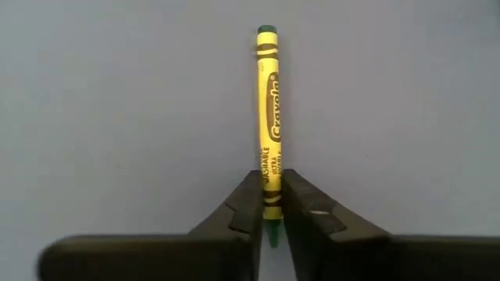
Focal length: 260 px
| approx. length of the yellow crayon | 0.085m |
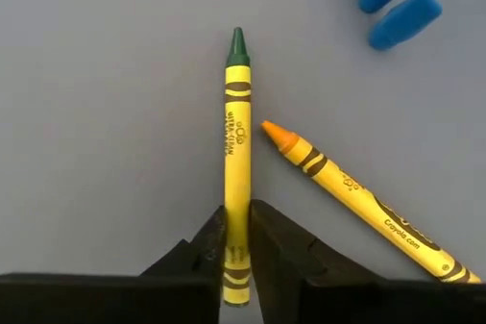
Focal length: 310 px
| approx. length of the green-tipped crayon located at (236, 149) | 0.089m |
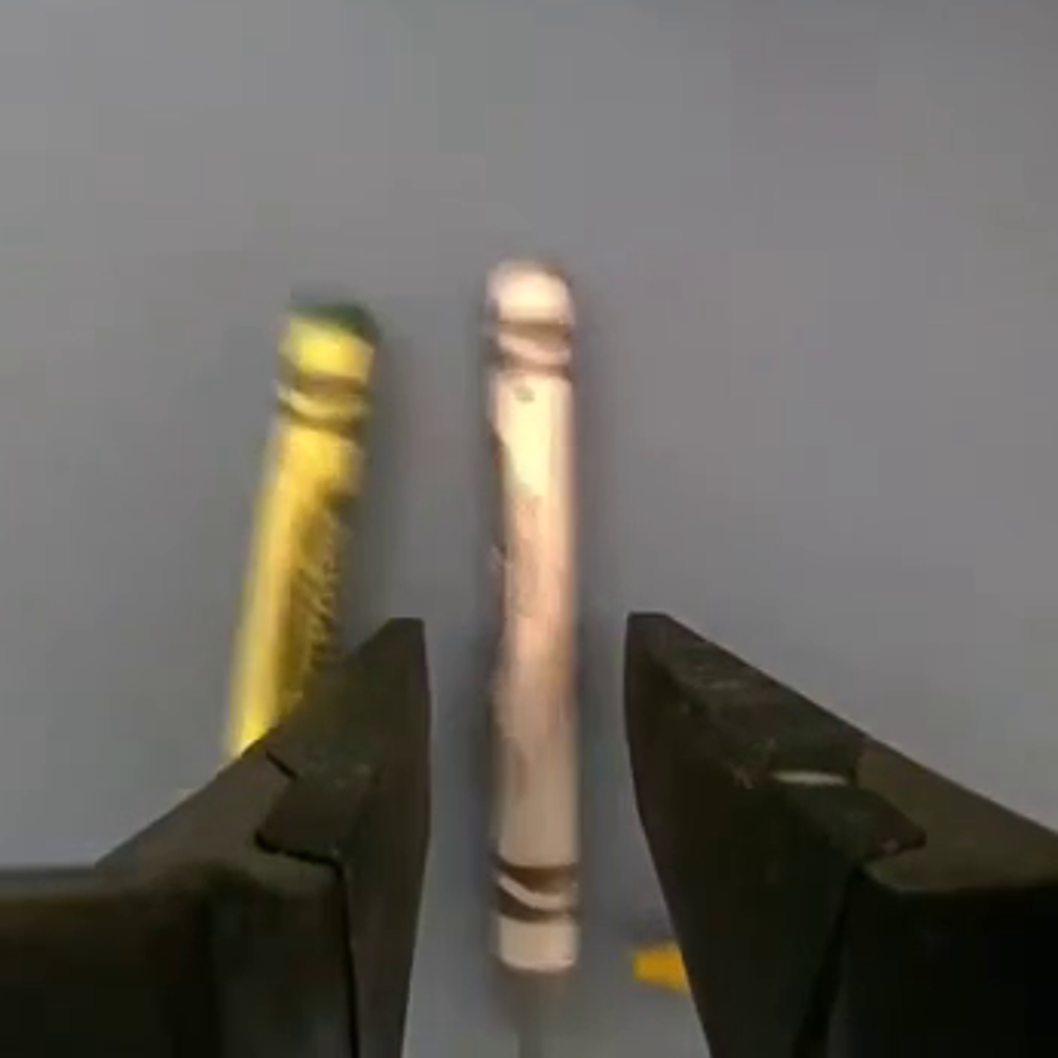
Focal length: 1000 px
| approx. length of the pale crayon located at (527, 573) | 0.078m |
